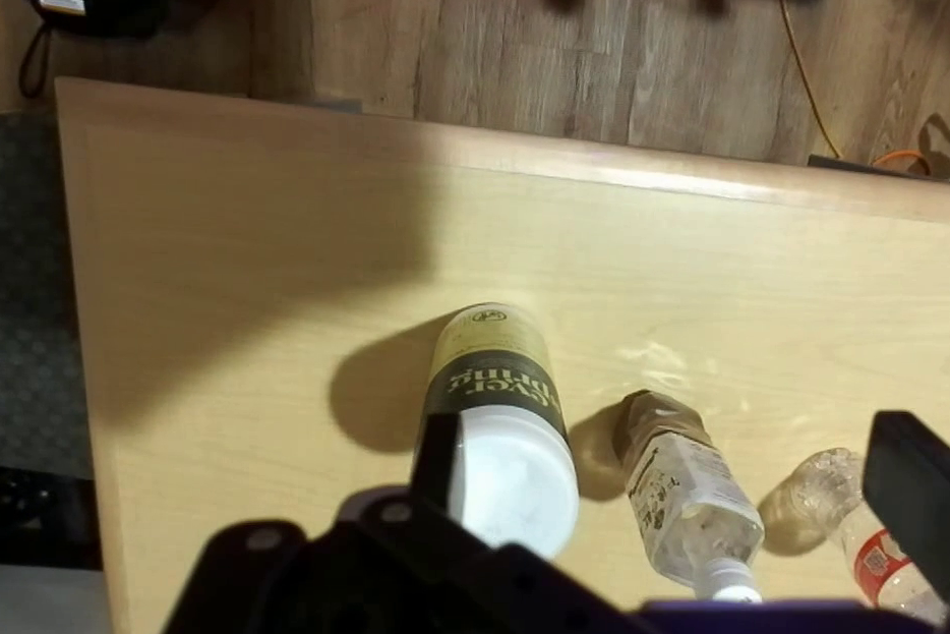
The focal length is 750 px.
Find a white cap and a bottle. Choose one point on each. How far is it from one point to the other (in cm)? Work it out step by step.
White cap: at (722, 578), depth ≈ 38.8 cm
Bottle: at (695, 512), depth ≈ 42.4 cm
Difference in the image plane ≈ 2.8 cm
Depth difference = 42.4 - 38.8 = 3.6 cm
Total distance = sqrt(difference in the image plane^2 + depth difference^2) = sqrt(2.8^2 + 3.6^2) = 4.6 cm
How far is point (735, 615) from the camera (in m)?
0.097
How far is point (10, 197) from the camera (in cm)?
78.0
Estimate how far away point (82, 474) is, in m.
0.896
